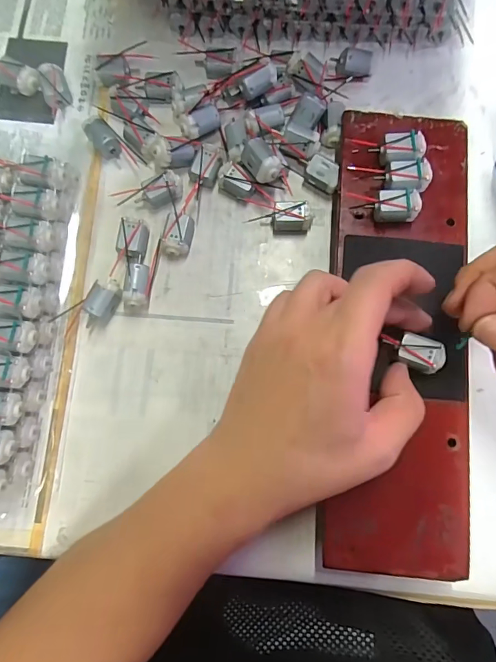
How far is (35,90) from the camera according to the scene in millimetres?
308

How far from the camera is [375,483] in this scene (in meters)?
0.24

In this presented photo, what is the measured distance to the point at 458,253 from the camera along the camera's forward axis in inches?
10.28

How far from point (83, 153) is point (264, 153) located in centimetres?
13.7

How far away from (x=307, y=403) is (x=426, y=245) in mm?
149

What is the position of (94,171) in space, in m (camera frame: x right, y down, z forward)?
(-0.113, -0.117, 0.297)

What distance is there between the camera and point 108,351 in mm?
276

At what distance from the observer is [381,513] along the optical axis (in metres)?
0.24

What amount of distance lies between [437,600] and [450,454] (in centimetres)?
9.5

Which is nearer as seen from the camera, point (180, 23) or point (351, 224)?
point (351, 224)

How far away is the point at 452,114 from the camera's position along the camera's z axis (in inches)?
12.15

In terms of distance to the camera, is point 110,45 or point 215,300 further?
point 110,45

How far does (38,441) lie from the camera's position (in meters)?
0.27

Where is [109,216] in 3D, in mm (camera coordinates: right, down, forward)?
(-100, -83, 292)

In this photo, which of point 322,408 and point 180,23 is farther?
point 180,23

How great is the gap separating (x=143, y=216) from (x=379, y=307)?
0.19 metres

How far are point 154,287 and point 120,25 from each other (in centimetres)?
22.0

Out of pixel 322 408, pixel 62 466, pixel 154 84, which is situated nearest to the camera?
pixel 322 408

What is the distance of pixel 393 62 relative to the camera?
315mm

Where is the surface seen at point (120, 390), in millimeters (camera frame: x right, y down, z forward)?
(-86, 40, 272)

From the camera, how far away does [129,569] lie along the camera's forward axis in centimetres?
20.0

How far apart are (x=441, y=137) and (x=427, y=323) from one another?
0.14 m

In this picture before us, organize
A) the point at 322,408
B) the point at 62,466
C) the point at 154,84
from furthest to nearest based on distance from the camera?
the point at 154,84
the point at 62,466
the point at 322,408
